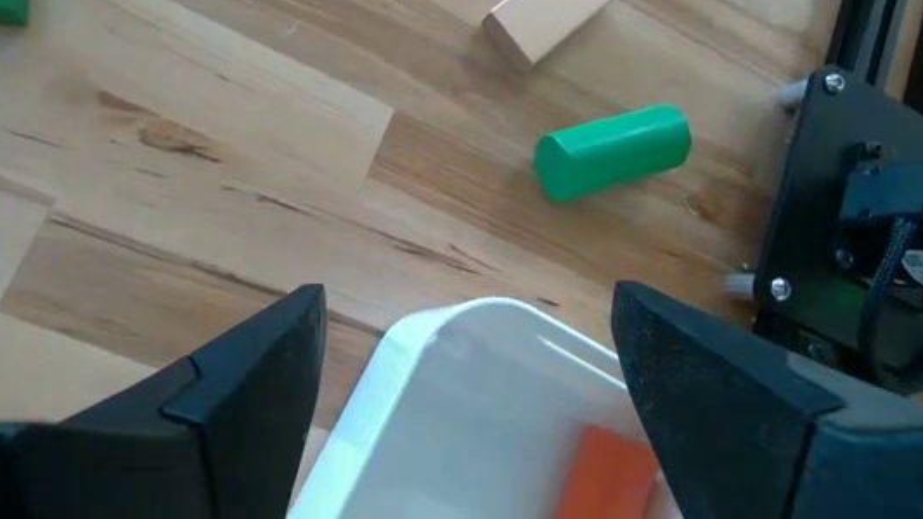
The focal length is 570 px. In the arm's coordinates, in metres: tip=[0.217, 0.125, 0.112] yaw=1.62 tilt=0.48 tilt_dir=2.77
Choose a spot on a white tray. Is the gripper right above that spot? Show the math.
White tray: at (456, 367)
Spot straight below the gripper: (385, 275)
Offset right in the picture ≈ 0.030 m
Offset up in the picture ≈ -0.039 m
Picture right, in the arm's axes = (cos(yaw), sin(yaw)) = (cos(1.62), sin(1.62)) = (-0.049, 0.999)
Picture up, in the arm's axes = (-sin(yaw), cos(yaw)) = (-0.999, -0.049)
Move = offset right · picture right + offset up · picture up = 0.030 · (-0.049, 0.999) + (-0.039) · (-0.999, -0.049) = (0.037, 0.032) m
New position = tip + move = (0.217, 0.125) + (0.037, 0.032) = (0.254, 0.157) m
Length of the move = √(0.037² + 0.032²) = 0.049 m
Lined up (within 0.02 m)? 0.049 ≥ 0.02, so no
